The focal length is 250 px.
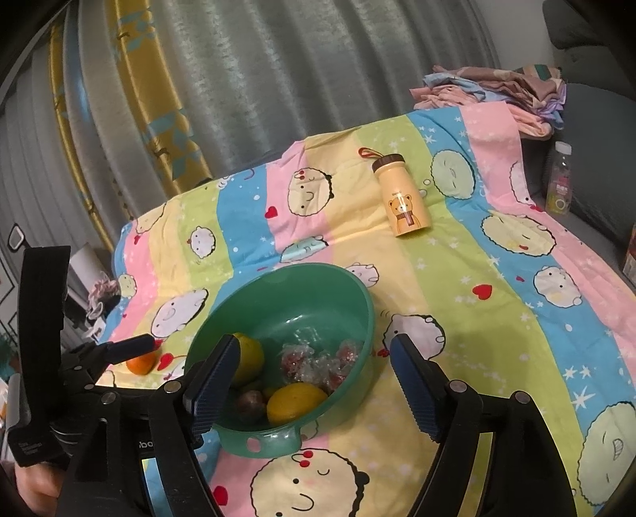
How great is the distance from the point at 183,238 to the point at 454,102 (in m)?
0.723

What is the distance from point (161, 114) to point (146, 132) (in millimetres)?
97

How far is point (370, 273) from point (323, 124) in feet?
2.338

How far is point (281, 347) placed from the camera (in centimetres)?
29.9

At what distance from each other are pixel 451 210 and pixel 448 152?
4.88 inches

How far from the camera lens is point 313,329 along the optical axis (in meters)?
0.302

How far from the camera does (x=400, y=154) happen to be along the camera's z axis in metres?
0.416

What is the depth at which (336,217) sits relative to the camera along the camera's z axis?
468mm

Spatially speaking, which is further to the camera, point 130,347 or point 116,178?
point 116,178

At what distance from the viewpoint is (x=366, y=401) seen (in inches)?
8.13

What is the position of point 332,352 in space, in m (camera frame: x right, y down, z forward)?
(0.019, 0.092, 0.269)

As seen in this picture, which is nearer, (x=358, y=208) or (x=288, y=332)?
(x=288, y=332)

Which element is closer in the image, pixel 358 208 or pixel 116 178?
pixel 358 208

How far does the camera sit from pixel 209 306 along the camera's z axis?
1.473 feet

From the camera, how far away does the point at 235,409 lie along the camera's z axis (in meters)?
0.224

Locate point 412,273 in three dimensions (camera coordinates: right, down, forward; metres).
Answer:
(0.136, 0.002, 0.328)

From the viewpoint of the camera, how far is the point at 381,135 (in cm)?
43.2

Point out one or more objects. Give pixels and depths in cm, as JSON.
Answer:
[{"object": "lone orange", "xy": [141, 364], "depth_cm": 32.9}, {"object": "green bowl", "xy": [369, 310], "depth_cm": 19.5}]
